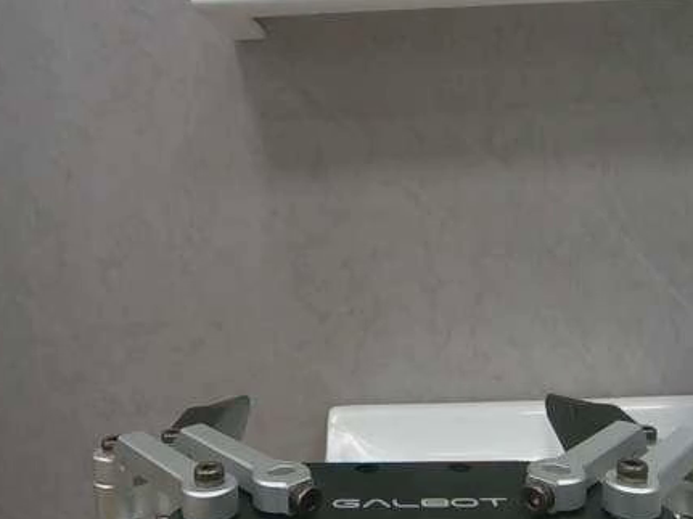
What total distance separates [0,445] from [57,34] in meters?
0.435

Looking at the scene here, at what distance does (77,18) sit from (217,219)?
0.232 metres

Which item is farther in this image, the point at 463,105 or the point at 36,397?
the point at 36,397

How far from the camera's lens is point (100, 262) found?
0.646 metres

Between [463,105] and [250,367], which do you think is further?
[250,367]

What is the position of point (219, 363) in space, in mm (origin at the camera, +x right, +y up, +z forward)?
(-130, -108, 654)

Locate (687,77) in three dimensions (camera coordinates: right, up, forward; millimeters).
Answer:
(317, 169, 574)

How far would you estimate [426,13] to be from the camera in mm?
580

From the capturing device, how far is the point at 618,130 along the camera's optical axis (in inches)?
23.07

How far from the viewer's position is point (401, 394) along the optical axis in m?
0.644

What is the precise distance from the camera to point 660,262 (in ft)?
1.983

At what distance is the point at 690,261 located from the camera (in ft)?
1.976

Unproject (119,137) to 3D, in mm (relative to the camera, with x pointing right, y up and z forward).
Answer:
(-221, 119, 623)

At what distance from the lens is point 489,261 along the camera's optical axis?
615 mm

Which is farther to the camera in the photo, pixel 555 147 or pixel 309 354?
pixel 309 354

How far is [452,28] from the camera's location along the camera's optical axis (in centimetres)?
58.2

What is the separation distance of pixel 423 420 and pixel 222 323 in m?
0.224

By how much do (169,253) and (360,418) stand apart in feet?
0.829

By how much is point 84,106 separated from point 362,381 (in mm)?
386

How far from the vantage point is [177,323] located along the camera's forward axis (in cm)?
65.0

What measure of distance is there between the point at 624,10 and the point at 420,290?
0.320 meters
